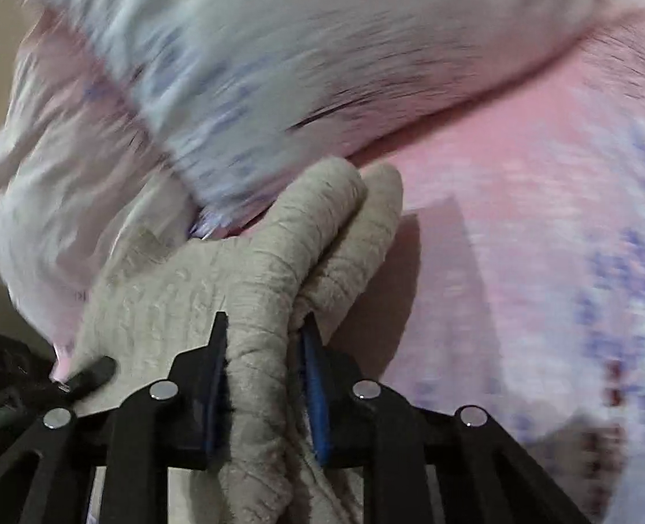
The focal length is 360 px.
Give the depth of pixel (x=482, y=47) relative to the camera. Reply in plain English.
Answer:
The camera is 0.181 m from pixel (x=482, y=47).
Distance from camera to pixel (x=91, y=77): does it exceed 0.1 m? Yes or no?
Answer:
yes
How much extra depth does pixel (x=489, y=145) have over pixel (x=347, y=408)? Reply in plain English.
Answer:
Close to 0.113 m.
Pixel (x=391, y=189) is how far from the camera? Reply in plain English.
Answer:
The camera is 0.160 m from pixel (x=391, y=189).
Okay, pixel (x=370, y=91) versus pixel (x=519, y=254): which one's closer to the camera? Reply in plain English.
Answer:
pixel (x=519, y=254)
